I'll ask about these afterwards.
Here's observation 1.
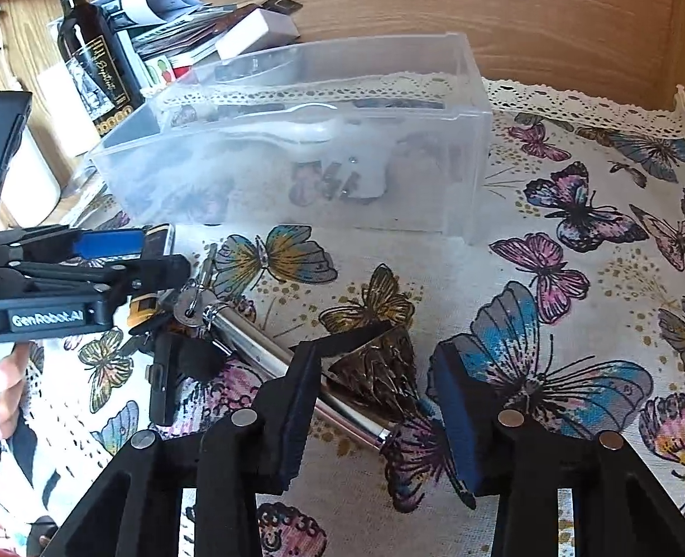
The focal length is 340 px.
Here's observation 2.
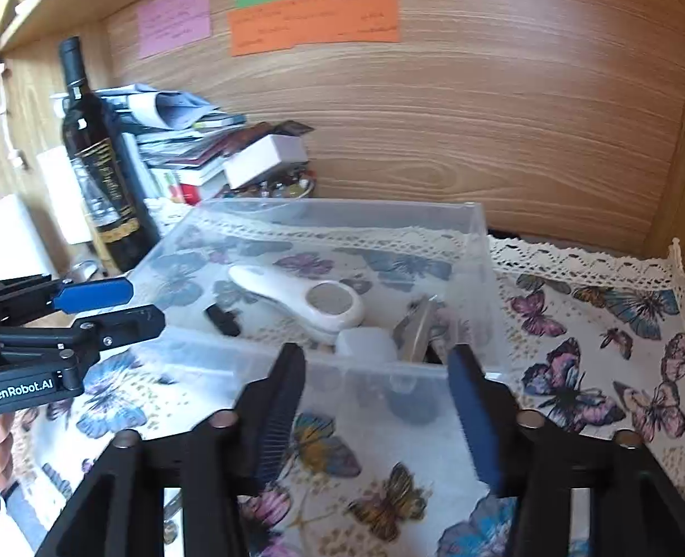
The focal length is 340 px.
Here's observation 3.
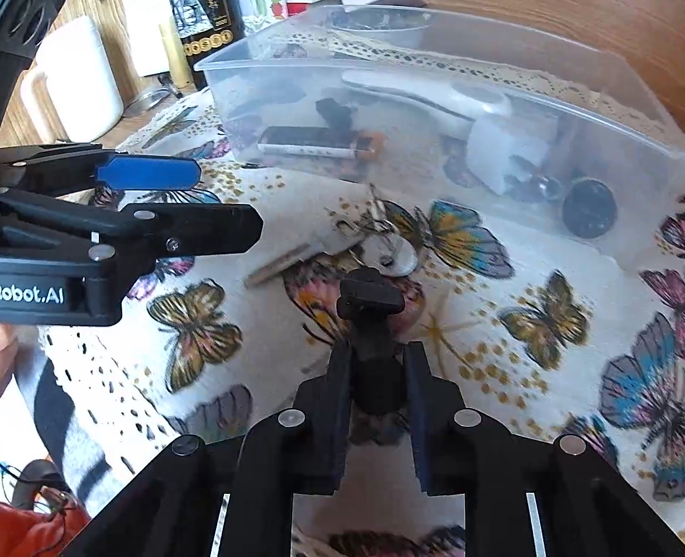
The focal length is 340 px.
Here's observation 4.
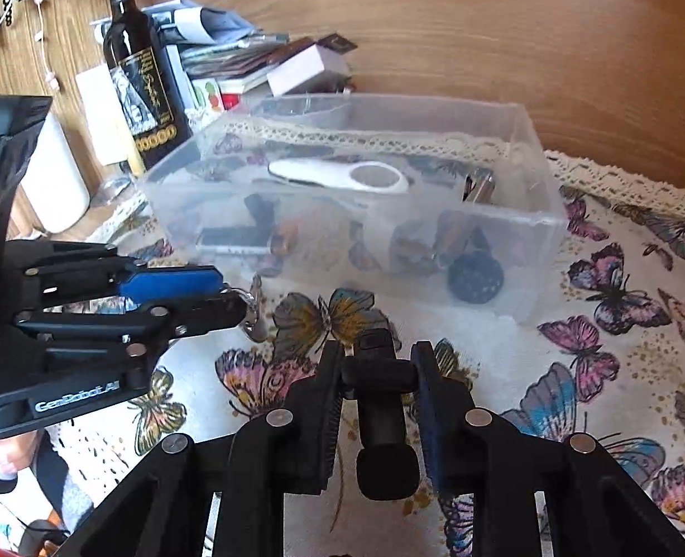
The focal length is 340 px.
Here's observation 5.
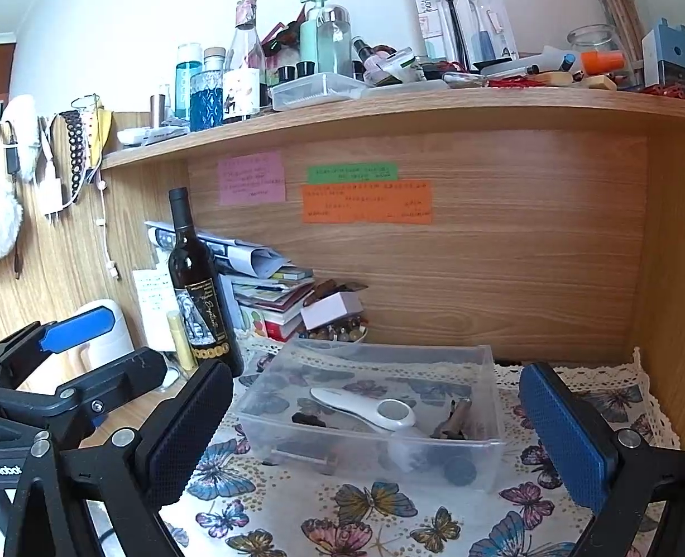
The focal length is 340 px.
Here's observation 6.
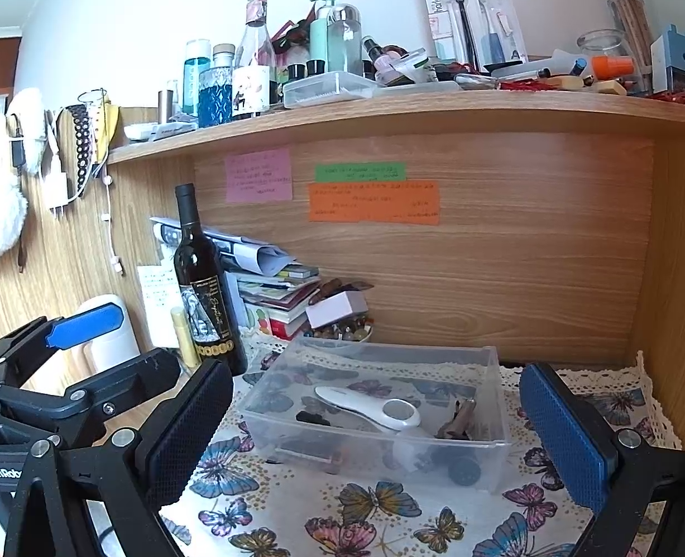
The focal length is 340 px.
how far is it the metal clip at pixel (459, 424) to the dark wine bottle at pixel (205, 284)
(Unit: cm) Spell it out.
Thirty-six centimetres
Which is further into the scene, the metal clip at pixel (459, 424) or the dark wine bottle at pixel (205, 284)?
The dark wine bottle
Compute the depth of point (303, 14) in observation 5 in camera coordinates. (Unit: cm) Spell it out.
Thirty-eight centimetres
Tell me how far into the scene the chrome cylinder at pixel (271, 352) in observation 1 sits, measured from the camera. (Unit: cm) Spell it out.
Fourteen centimetres
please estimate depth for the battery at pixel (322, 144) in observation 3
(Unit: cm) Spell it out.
Seventeen centimetres
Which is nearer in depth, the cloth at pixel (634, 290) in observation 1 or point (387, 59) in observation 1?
The cloth at pixel (634, 290) in observation 1
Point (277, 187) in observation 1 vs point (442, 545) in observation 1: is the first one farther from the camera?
Yes
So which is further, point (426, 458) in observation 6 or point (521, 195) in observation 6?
Point (521, 195) in observation 6
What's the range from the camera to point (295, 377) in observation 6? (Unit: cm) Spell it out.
Forty-eight centimetres
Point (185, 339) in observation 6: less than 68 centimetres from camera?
Yes
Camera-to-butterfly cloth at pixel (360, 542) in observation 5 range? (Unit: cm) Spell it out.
Twenty-three centimetres
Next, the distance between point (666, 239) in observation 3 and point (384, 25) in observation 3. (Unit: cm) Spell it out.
Twenty-eight centimetres
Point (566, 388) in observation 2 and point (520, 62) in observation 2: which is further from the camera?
Point (520, 62) in observation 2
